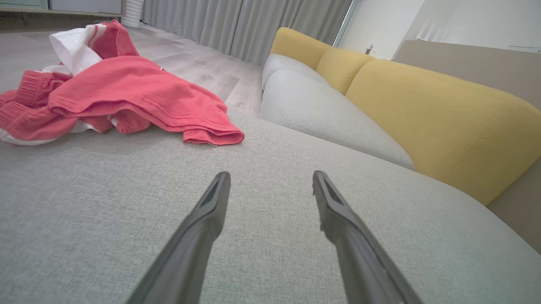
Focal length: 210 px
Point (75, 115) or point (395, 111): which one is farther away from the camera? point (395, 111)
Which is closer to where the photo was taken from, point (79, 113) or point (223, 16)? point (79, 113)
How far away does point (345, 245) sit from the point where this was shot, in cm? 7.1 centimeters
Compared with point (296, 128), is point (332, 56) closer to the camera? no
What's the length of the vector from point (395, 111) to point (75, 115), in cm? 117.7 centimeters
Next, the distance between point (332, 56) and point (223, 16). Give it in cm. 202.7 centimeters
